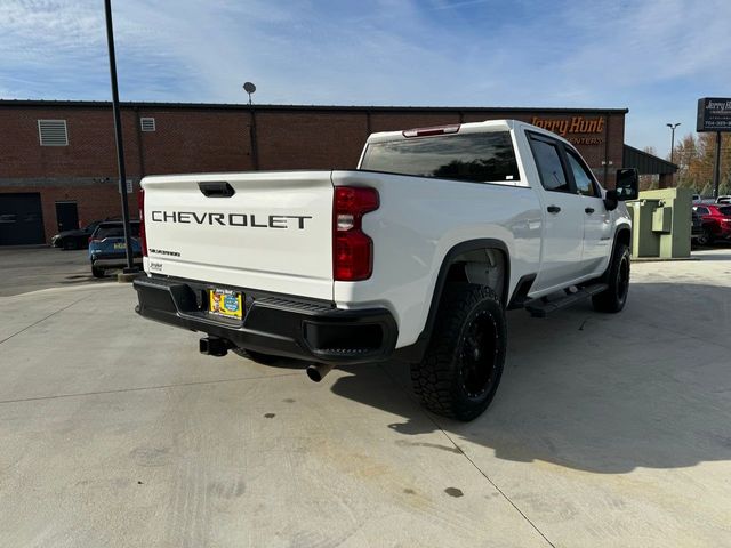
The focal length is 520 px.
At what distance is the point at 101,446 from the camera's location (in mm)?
3180

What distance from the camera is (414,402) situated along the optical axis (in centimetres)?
385

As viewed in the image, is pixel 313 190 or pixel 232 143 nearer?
pixel 313 190

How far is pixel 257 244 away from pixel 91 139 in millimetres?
27469

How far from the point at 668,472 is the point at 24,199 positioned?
30450 millimetres

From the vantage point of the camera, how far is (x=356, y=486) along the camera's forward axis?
273 centimetres

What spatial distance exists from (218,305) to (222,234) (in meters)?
0.44

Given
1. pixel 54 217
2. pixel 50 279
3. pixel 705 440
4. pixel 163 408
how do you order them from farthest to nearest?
pixel 54 217 → pixel 50 279 → pixel 163 408 → pixel 705 440

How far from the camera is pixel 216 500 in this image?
103 inches

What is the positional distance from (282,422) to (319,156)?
85.6 ft

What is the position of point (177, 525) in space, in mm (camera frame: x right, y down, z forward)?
(-872, 1169, 2414)

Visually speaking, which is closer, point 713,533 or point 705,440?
point 713,533

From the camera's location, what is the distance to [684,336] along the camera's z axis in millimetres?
5469

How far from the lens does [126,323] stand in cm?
655

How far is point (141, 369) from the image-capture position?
4.69m

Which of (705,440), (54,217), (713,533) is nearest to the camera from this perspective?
(713,533)

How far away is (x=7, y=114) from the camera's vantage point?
83.5ft

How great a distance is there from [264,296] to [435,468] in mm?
1369

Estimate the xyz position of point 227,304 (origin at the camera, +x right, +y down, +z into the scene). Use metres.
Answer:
(-0.84, 0.19, 3.19)

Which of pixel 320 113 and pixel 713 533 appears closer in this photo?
pixel 713 533

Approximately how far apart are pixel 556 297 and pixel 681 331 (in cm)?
164

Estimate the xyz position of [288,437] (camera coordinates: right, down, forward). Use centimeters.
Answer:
(-49, 104, 329)

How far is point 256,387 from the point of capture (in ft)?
13.7
